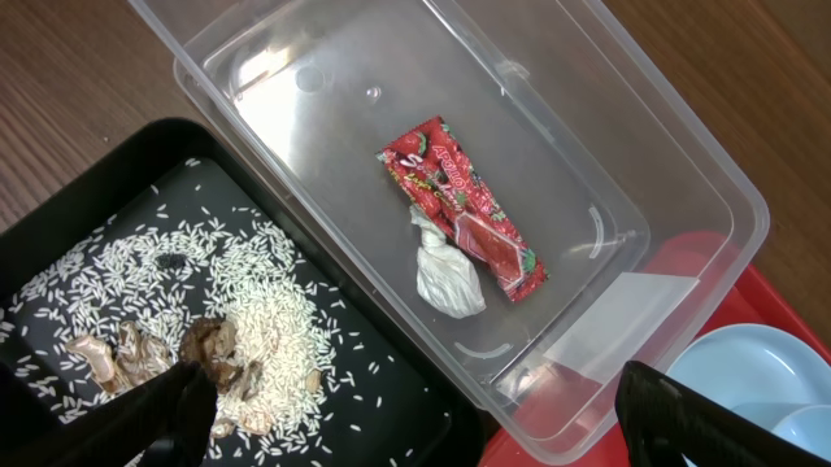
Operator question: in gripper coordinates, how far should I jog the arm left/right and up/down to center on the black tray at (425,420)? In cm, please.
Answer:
Go 0.6 cm right and 16.0 cm down.
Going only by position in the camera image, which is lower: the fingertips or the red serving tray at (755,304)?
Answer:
The fingertips are lower in the camera image.
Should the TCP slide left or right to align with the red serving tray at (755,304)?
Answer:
Should be right.
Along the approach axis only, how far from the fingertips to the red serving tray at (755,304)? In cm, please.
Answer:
I'd say 20.0 cm.
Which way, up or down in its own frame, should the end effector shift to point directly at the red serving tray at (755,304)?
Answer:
Move down.
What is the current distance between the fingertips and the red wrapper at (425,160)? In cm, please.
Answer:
approx 20.2 cm
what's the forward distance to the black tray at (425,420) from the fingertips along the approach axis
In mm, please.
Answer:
I'd say 124 mm.
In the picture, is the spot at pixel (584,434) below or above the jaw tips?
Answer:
The spot at pixel (584,434) appears below the jaw tips in the picture.
